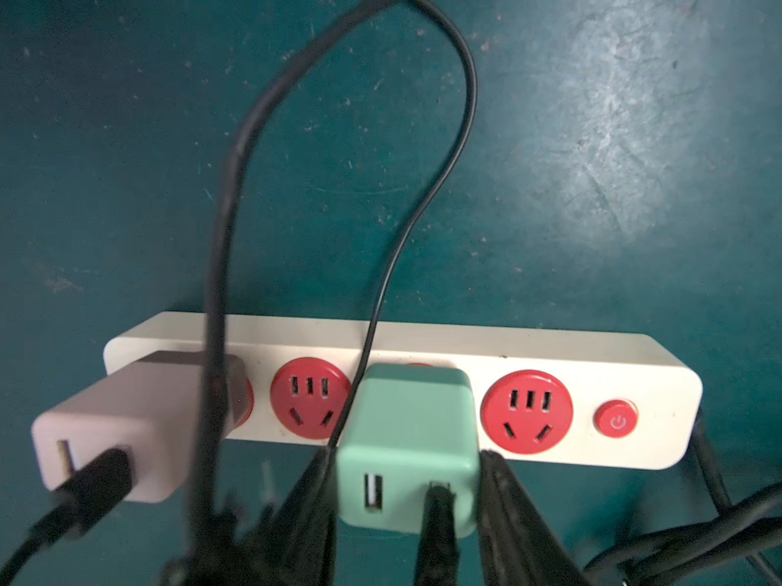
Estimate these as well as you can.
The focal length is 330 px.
true width of the pale green plug at <410, 448> ... 4 cm
farther object (the small red button at <615, 418> | the pale green plug at <410, 448>) ... The small red button
